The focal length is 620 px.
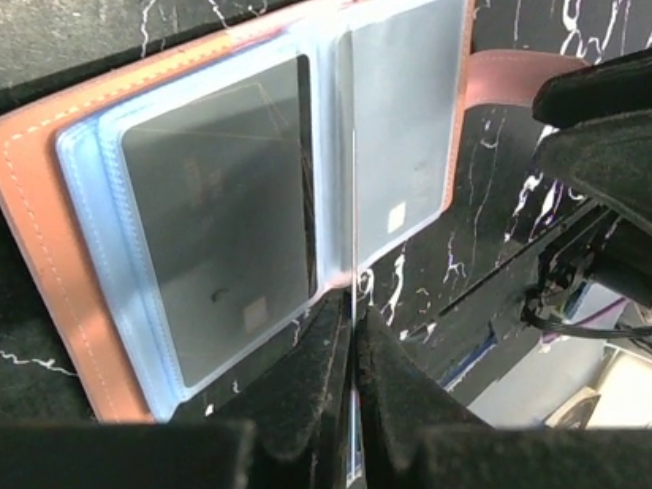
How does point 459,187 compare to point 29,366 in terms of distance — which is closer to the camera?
point 29,366

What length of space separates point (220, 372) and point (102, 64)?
99mm

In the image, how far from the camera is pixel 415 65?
7.47 inches

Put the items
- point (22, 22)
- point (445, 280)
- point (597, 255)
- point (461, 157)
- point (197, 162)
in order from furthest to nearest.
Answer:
point (597, 255)
point (445, 280)
point (461, 157)
point (197, 162)
point (22, 22)

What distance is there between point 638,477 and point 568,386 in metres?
0.753

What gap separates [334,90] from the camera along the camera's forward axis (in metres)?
0.168

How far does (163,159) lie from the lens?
136 mm

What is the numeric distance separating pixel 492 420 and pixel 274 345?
350 millimetres

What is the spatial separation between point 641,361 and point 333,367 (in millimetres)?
821

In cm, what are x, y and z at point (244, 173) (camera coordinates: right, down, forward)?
(-2.0, -1.8, 15.7)

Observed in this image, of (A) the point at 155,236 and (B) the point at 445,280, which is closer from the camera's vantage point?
(A) the point at 155,236

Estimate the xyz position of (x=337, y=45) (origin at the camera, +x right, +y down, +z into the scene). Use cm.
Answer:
(0.3, -5.2, 16.1)

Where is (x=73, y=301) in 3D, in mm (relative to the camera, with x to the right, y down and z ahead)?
(-55, 12, 138)

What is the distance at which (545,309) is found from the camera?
1.432 feet

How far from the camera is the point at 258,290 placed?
184 millimetres

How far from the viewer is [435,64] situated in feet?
0.647

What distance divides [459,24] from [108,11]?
0.116m

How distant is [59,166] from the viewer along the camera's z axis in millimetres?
122

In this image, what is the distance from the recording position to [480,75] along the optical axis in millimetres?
228

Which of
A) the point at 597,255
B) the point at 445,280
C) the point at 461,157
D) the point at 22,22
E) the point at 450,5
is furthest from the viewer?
the point at 597,255

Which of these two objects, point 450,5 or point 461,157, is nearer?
point 450,5

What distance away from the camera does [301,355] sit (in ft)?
0.353

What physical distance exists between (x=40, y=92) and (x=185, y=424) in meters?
0.106
